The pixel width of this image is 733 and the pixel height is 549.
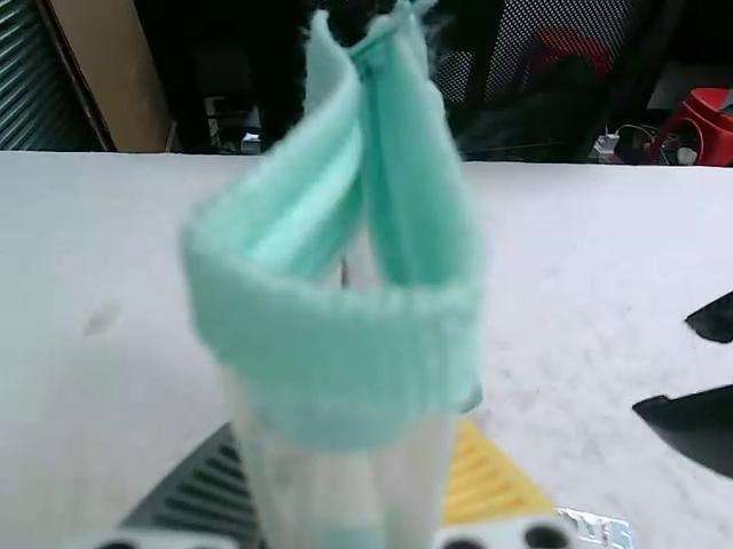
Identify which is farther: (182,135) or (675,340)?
(182,135)

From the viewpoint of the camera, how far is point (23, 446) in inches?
10.18

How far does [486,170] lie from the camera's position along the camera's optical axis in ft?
1.605

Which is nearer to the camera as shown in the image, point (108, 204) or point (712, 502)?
point (712, 502)

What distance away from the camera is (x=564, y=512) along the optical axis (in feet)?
0.814

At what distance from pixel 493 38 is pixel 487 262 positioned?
1.004ft

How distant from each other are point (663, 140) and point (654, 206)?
145.0cm

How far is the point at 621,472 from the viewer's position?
0.874ft

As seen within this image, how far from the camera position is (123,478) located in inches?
9.83

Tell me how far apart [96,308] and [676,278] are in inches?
16.04

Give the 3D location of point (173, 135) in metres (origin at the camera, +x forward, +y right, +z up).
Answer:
(1.402, -0.523, 0.380)

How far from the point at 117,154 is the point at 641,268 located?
1.479 ft

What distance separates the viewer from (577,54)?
0.569 meters

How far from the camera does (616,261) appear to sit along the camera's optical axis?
399 mm

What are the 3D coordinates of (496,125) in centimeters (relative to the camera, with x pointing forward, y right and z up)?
(64.6, 16.1, 18.8)

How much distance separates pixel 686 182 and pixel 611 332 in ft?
0.808

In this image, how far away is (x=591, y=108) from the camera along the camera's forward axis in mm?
639

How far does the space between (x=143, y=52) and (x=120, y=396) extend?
48.03 inches

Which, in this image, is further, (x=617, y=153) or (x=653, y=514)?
(x=617, y=153)

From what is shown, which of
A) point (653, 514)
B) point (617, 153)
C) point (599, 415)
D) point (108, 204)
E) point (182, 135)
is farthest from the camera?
point (617, 153)

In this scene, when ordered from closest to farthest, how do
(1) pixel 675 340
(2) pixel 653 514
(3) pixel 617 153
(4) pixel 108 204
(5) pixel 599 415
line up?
(2) pixel 653 514 < (5) pixel 599 415 < (1) pixel 675 340 < (4) pixel 108 204 < (3) pixel 617 153

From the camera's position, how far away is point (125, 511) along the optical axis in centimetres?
23.8

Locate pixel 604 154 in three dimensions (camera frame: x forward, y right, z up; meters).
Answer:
(1.949, 0.889, 0.455)
